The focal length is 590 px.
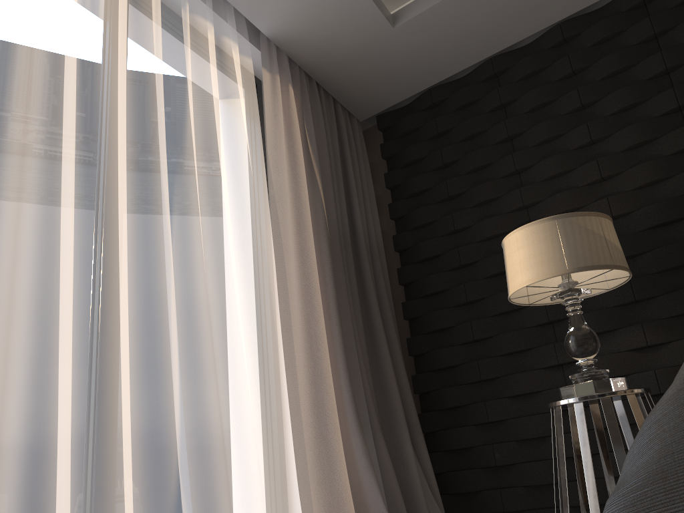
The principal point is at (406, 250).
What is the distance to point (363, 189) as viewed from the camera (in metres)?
3.44

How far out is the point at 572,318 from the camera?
2181 millimetres

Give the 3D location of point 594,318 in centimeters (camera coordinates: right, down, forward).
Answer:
(84, 31, 263)

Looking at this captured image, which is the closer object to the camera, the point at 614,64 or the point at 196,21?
the point at 196,21

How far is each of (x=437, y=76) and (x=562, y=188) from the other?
3.34 ft

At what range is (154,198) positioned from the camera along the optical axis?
1.91 metres

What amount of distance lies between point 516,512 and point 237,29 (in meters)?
2.57

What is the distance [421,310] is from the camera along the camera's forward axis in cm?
318

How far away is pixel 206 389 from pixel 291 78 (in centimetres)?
178

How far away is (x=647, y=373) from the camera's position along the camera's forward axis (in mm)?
2465

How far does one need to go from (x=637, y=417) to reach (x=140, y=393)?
1551 mm

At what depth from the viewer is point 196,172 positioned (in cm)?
215

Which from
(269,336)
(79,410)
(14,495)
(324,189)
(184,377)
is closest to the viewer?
(14,495)

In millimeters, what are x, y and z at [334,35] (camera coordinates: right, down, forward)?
(-358, -1068, 2919)

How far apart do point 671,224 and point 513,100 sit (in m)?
1.06

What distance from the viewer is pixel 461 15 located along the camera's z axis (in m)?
2.91

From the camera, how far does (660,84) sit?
2.72 metres

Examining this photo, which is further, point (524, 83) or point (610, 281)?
point (524, 83)

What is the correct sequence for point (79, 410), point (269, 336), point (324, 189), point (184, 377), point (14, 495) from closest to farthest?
1. point (14, 495)
2. point (79, 410)
3. point (184, 377)
4. point (269, 336)
5. point (324, 189)

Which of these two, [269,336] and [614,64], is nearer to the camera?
[269,336]

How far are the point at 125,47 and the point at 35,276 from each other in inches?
34.1

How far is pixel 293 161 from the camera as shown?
2789 millimetres

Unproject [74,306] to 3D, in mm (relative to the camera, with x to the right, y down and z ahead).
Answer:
(-922, 154, 1630)
